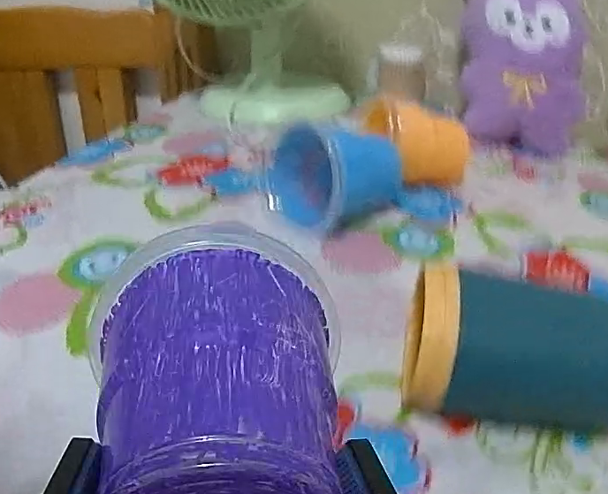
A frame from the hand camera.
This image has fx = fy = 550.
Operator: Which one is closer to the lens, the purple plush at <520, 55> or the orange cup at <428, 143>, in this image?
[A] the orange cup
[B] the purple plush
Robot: A
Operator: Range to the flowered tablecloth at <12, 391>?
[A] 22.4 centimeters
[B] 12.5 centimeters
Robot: A
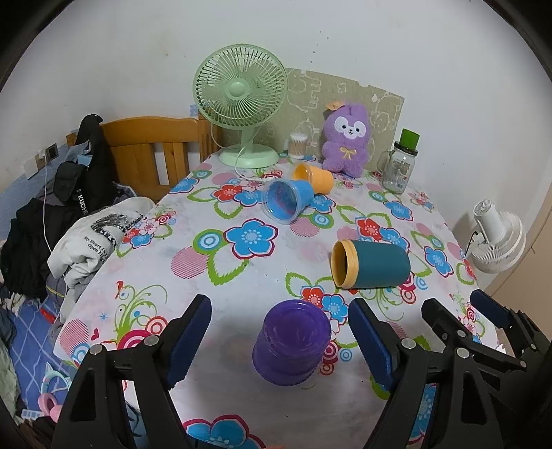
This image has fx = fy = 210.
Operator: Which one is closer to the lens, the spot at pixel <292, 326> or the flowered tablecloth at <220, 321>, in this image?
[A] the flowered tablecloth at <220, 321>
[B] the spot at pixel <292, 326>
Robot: B
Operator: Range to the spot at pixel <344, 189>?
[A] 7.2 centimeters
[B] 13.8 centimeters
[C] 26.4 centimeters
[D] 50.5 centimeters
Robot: D
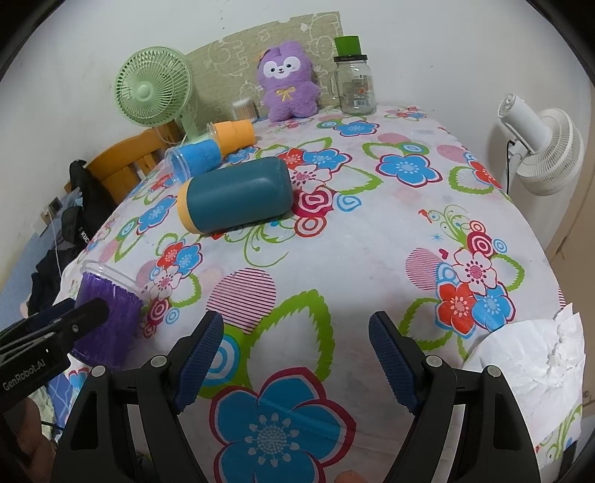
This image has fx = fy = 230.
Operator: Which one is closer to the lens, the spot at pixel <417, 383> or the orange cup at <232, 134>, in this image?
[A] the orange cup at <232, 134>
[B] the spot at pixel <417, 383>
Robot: B
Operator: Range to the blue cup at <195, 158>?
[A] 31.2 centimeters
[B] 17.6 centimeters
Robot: A
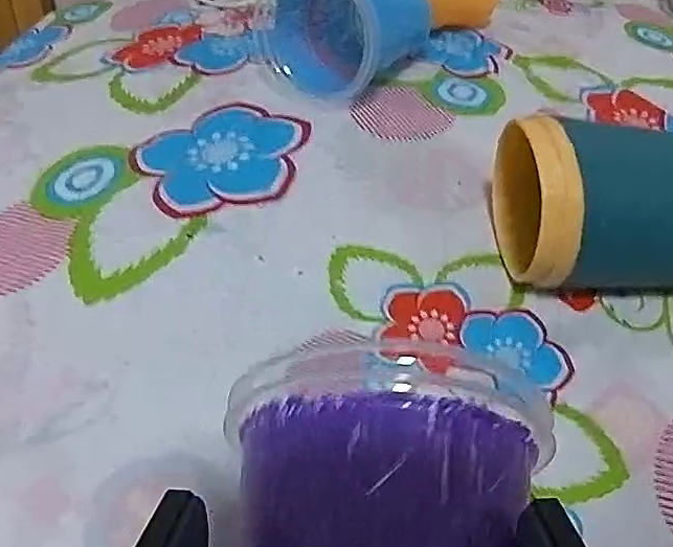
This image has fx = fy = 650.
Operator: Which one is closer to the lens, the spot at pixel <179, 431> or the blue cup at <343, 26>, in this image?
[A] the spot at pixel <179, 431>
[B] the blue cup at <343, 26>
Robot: A
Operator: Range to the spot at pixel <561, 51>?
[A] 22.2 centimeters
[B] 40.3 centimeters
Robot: B
